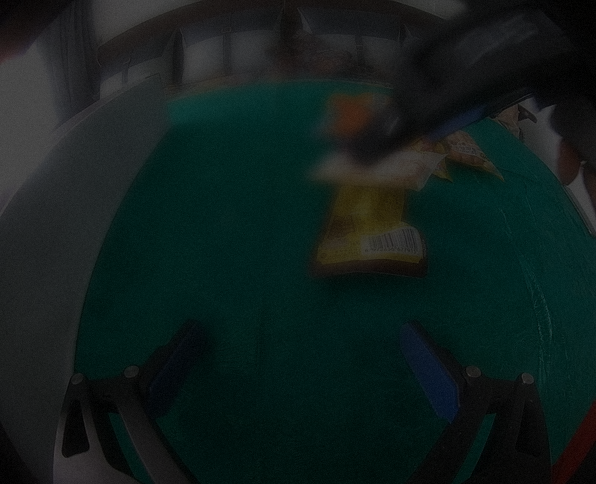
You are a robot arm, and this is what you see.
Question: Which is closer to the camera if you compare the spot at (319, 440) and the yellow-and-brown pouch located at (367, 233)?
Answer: the spot at (319, 440)

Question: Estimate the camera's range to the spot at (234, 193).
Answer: 170 millimeters

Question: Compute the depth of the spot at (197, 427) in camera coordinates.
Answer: 78 millimeters

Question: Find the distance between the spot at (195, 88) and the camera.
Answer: 735 millimeters

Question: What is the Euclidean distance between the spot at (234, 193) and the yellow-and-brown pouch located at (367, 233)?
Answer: 105 millimeters

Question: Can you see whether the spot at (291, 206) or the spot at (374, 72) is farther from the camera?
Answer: the spot at (374, 72)

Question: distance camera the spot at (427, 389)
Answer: 70 millimeters

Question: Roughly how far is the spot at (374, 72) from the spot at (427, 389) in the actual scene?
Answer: 1096 millimeters

